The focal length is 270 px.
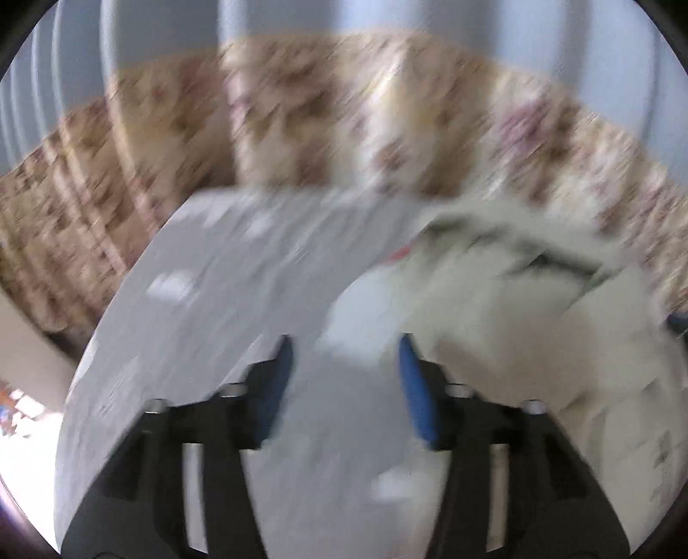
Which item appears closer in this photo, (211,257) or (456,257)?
(456,257)

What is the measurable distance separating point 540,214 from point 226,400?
13.09 inches

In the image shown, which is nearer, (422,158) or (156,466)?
(156,466)

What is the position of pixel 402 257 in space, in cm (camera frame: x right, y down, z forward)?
(6.7, -2.0, 30.2)

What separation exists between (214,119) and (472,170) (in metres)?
0.514

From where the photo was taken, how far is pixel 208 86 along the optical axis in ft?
1.135

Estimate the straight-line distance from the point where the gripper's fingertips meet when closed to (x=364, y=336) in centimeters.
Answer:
10.4

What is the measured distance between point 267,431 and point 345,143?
1.427ft

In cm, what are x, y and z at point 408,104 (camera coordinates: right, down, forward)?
(8.6, -22.9, 29.6)

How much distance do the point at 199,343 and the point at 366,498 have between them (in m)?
0.194

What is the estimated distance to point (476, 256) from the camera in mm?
241

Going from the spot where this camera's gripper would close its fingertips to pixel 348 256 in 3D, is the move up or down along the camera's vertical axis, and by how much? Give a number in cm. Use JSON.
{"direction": "up", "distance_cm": 5.6}

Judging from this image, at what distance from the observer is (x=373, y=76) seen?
0.923 ft

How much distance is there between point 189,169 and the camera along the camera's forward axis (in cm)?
41.1

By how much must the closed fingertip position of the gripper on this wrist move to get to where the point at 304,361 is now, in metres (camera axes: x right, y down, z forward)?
(-0.033, 0.038, 0.082)

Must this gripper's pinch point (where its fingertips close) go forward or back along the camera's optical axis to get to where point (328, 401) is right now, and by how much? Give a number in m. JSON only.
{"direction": "forward", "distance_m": 0.059}

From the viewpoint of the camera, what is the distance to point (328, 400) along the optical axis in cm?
19.0

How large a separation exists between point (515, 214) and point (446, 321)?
138mm

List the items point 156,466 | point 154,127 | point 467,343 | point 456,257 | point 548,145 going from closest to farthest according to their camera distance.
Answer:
point 156,466 < point 467,343 < point 456,257 < point 154,127 < point 548,145

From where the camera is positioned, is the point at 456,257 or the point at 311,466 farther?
the point at 456,257

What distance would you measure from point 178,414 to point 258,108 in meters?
0.388

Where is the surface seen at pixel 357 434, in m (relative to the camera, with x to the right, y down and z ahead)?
(0.010, 0.118, 0.172)

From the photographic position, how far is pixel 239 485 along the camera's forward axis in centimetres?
4.2

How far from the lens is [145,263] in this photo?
290mm

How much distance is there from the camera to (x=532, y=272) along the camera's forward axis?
22.4 cm

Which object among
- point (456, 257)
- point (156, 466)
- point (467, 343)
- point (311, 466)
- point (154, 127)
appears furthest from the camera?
point (154, 127)

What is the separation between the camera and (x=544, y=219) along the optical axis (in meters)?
0.237
